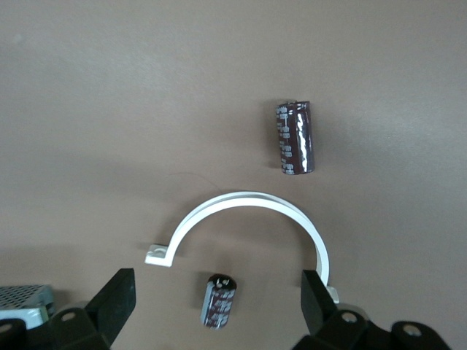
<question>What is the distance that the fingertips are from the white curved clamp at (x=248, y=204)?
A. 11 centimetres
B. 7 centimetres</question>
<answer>A</answer>
